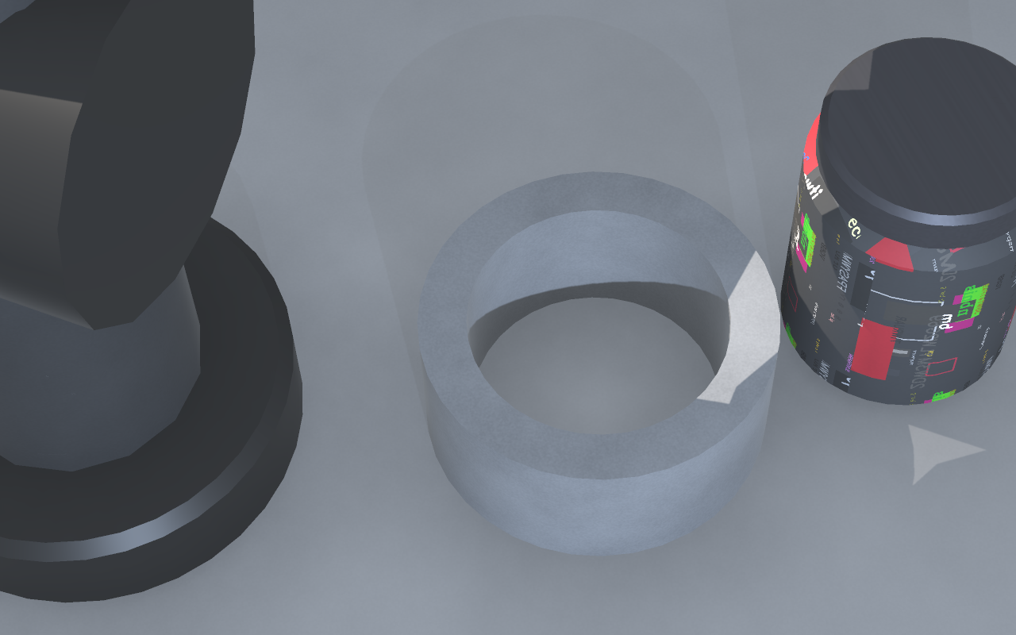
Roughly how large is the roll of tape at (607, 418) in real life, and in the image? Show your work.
Physical span ≈ 11.4 cm
Opposite edges: (585, 172), (619, 553)
Apparent span = √((619 - 585)² + (553 - 172)²) = 383 px
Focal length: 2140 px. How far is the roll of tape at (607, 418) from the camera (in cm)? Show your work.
Depth = focal length × physical span / apparent span = 2140 × 11.4 / 383 = 63.7 cm
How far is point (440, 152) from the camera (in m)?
0.71
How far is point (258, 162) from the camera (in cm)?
70.6
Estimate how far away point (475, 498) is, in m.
0.63
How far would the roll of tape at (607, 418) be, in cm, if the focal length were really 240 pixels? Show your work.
Depth = focal length × physical span / apparent span = 240 × 11.4 / 383 = 7.1 cm
